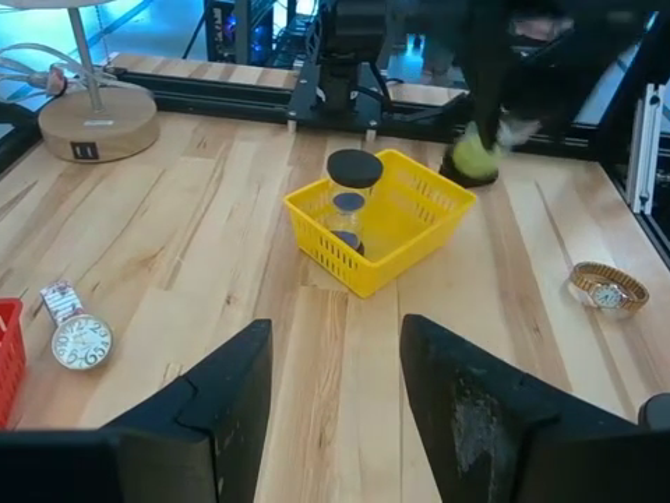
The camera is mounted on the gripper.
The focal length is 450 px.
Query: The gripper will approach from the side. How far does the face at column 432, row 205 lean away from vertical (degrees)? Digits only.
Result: 12
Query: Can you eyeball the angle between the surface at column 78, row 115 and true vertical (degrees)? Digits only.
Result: 87
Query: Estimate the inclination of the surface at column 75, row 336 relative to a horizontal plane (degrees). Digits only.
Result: 24
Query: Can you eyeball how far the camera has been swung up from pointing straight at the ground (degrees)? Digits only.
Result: 47
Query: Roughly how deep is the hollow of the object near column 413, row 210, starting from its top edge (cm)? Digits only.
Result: 5.6
